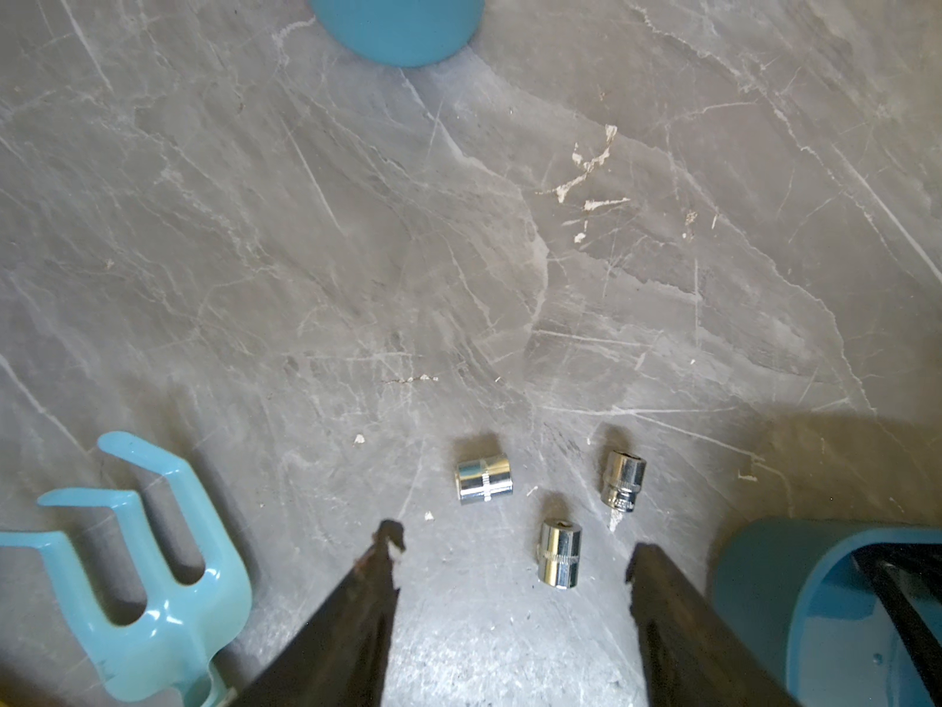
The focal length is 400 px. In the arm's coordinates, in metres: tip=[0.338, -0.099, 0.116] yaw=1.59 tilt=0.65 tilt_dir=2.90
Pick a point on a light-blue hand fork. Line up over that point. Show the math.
Light-blue hand fork: at (154, 654)
Going straight down, the gripper lands at: (471, 492)
Offset right in the image ≈ -0.131 m
Offset up in the image ≈ -0.059 m
Image right, in the arm's axes = (cos(yaw), sin(yaw)) = (cos(1.59), sin(1.59)) = (-0.019, 1.000)
Image up, in the arm's axes = (-sin(yaw), cos(yaw)) = (-1.000, -0.019)
Move = offset right * image right + offset up * image up = -0.131 * (-0.019, 1.000) + (-0.059) * (-1.000, -0.019) = (0.061, -0.130) m
New position = tip + move = (0.338, -0.099) + (0.061, -0.130) = (0.399, -0.229) m
Distance to move = sqrt(0.061^2 + (-0.130)^2) = 0.144 m
Already lined up (within 0.02 m)? 0.144 >= 0.02, so no
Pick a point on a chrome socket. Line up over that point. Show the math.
Chrome socket: at (484, 479)
Going straight down, the gripper lands at: (471, 492)
Offset right in the image ≈ 0.006 m
Offset up in the image ≈ 0.005 m
Image right, in the arm's axes = (cos(yaw), sin(yaw)) = (cos(1.59), sin(1.59)) = (-0.019, 1.000)
Image up, in the arm's axes = (-sin(yaw), cos(yaw)) = (-1.000, -0.019)
Move = offset right * image right + offset up * image up = 0.006 * (-0.019, 1.000) + 0.005 * (-1.000, -0.019) = (-0.005, 0.006) m
New position = tip + move = (0.338, -0.099) + (-0.005, 0.006) = (0.333, -0.093) m
Distance to move = sqrt((-0.005)^2 + 0.006^2) = 0.008 m
Already lined up (within 0.02 m)? 0.008 < 0.02, so yes
